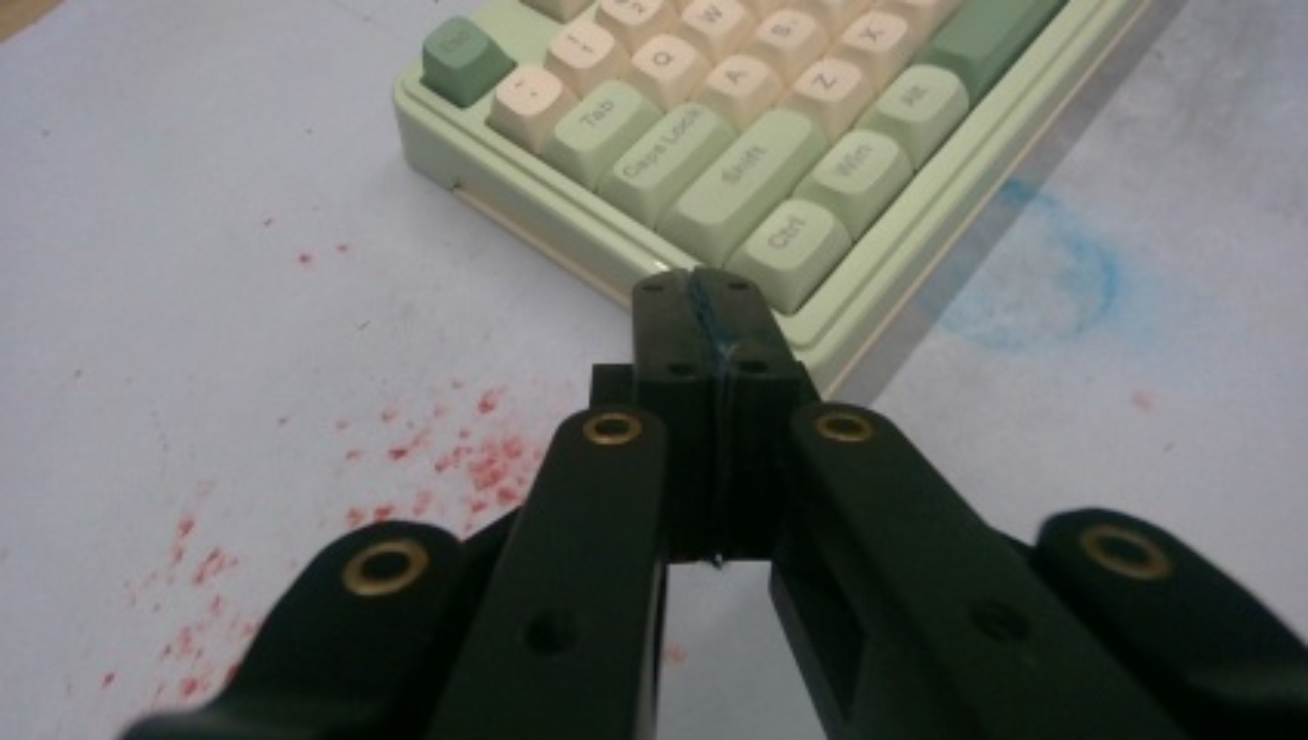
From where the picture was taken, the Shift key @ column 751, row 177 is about 0.144 metres away.
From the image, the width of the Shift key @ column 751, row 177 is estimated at 0.017 metres.
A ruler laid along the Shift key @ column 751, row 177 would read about 0.040 metres.
